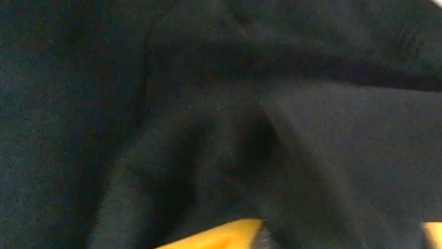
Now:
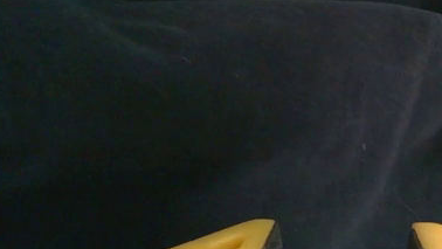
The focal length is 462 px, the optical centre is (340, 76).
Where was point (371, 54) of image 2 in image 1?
[431, 61]
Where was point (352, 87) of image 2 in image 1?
[413, 87]
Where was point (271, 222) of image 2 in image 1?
on the gripper
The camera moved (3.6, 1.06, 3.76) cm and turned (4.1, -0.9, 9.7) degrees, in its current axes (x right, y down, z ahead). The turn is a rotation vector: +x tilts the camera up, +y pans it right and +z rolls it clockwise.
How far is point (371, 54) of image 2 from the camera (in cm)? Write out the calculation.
In image 1: (431, 61)
Lens distortion: small
Corrected for the turn = (431, 61) rotated by (-4.1, 0.9, -9.7) degrees = (437, 78)
Disparity in x = 437 - 371 = 66 px
Pixels from centre = 437 - 340 = 97 px
Depth = (focal length * move right - pixels from centre * move ahead) / disparity = (462 * 3.6 - 97 * 3.76) / 66 = (1663.2 - 364.72) / 66 = 1298.48 / 66 = 19.7 cm
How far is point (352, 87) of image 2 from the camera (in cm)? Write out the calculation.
In image 1: (413, 87)
Lens distortion: small
Corrected for the turn = (413, 87) rotated by (-4.1, 0.9, -9.7) degrees = (424, 107)
Disparity in x = 424 - 352 = 72 px
Pixels from centre = 424 - 340 = 84 px
Depth = (focal length * move right - pixels from centre * move ahead) / disparity = (462 * 3.6 - 84 * 3.76) / 72 = (1663.2 - 315.84) / 72 = 1347.36 / 72 = 18.7 cm
